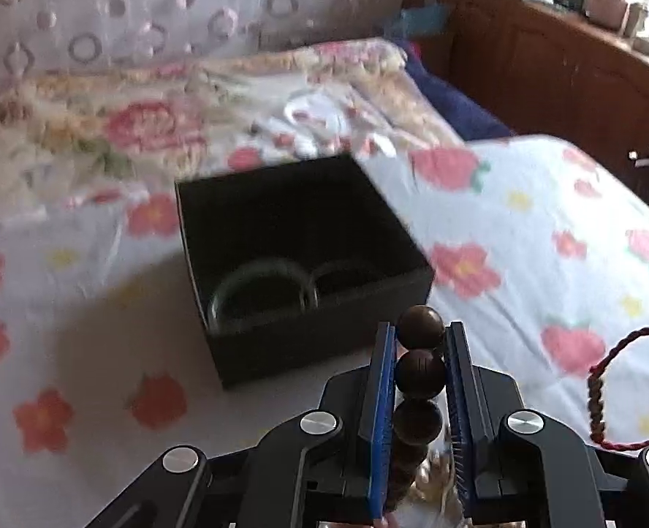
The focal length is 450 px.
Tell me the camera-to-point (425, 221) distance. 35.4 centimeters
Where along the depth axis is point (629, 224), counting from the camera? 36.4 centimeters
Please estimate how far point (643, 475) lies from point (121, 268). 32.2 centimeters
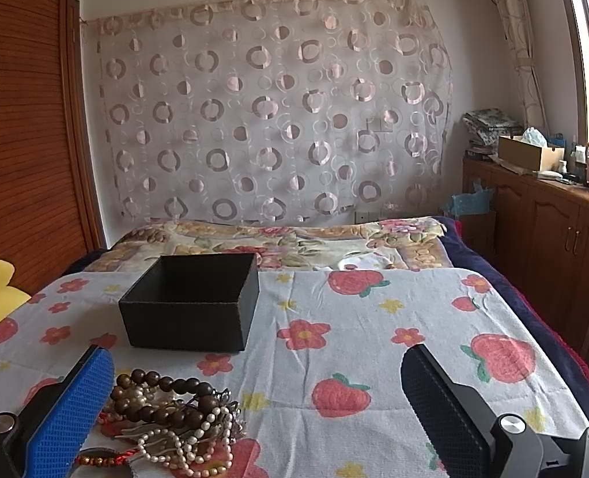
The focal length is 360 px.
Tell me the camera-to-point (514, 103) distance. 197.3 centimeters
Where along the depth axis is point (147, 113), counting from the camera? 204.5 centimeters
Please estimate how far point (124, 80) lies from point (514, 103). 262.2 centimeters
